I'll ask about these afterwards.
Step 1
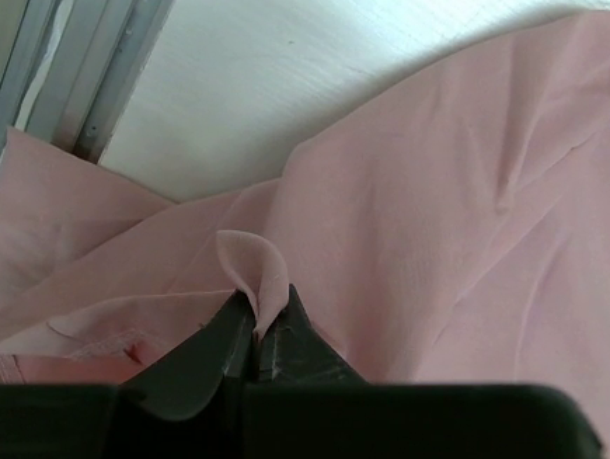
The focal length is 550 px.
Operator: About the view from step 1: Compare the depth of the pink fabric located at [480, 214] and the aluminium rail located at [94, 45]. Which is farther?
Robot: The aluminium rail.
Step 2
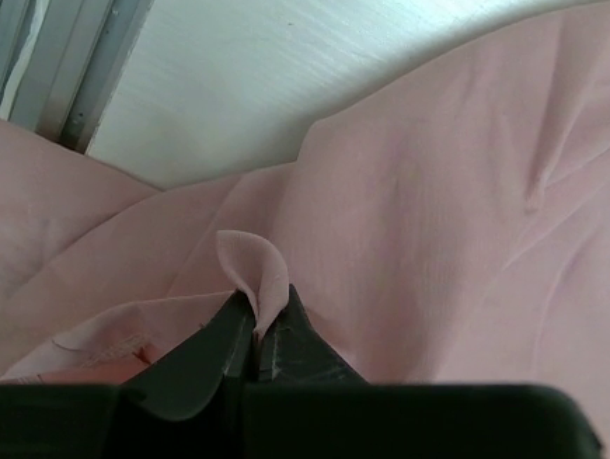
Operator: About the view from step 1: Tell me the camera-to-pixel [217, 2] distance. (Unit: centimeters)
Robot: 21.2 centimeters.
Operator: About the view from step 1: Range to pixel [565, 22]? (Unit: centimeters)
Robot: 19.7 centimeters.
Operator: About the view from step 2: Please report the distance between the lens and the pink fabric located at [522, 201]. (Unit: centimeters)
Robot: 20.8 centimeters.
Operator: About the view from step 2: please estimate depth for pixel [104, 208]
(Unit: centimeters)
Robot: 24.1 centimeters.
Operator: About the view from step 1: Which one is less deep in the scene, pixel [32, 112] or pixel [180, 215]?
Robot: Pixel [180, 215].
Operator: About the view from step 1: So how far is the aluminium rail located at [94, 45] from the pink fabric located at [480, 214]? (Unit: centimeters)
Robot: 18.0 centimeters.
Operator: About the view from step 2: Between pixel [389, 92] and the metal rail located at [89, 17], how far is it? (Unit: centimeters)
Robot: 12.5 centimeters.
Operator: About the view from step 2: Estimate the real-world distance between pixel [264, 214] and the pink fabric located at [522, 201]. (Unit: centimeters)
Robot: 9.9 centimeters.
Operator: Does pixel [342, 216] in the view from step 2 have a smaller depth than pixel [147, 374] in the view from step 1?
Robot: No.
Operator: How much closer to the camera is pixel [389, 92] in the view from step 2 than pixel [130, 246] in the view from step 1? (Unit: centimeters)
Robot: 3.4 centimeters.
